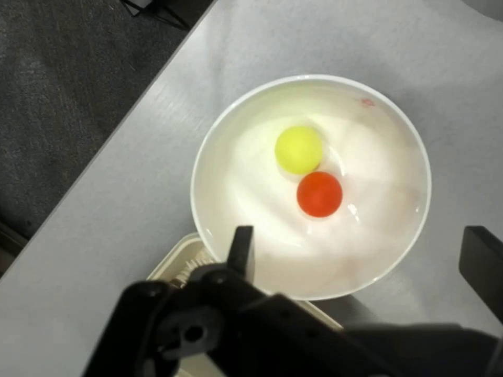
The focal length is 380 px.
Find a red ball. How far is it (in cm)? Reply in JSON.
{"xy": [319, 195], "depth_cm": 31.7}
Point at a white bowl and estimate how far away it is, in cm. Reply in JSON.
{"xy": [380, 173], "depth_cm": 32.2}
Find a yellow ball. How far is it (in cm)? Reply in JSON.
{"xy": [298, 150], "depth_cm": 30.5}
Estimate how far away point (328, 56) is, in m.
0.321
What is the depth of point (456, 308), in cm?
39.8
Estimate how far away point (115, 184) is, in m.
0.364
